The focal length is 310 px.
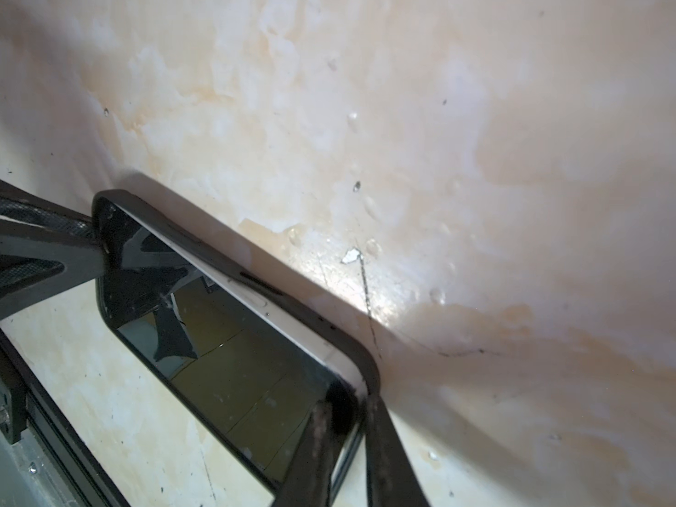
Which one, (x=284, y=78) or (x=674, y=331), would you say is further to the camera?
(x=284, y=78)

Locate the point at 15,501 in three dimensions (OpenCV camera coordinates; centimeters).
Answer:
(-33.8, 24.4, 34.8)

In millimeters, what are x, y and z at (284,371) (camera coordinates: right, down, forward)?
(-18, 38, 109)

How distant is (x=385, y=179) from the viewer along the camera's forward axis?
0.294 feet

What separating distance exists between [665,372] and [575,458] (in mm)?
30

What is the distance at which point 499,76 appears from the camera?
71mm

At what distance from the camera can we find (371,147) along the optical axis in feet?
0.295

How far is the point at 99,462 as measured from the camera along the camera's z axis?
9.17 inches

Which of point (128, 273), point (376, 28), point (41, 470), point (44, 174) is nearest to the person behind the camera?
point (376, 28)

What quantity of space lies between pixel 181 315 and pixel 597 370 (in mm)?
142

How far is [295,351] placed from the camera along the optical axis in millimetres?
105

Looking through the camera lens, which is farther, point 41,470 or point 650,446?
point 41,470

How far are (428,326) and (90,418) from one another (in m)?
0.257

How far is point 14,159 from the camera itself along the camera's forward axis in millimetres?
212

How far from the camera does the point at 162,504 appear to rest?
0.648ft

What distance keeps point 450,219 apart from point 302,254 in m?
0.051

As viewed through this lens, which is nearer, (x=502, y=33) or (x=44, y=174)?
(x=502, y=33)

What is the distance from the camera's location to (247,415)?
12.5 centimetres

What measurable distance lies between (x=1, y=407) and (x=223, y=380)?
1.001ft

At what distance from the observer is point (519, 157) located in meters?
0.072

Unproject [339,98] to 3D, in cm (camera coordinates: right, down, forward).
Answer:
(0.1, -4.4, 9.2)

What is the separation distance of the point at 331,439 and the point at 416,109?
8.4 cm

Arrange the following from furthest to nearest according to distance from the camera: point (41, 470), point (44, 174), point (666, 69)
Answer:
point (41, 470)
point (44, 174)
point (666, 69)
